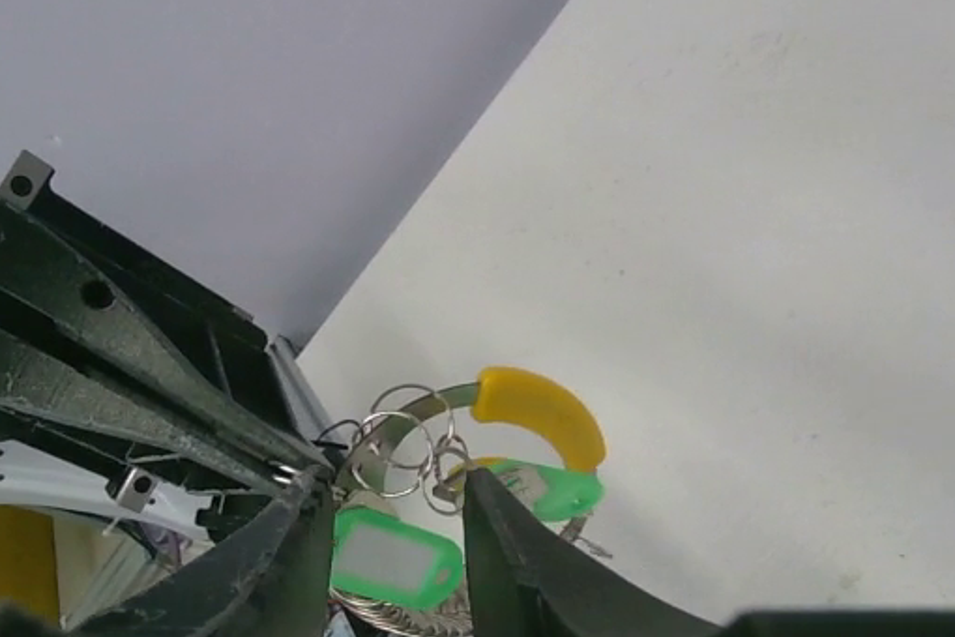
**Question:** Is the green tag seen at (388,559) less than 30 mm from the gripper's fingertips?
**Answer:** no

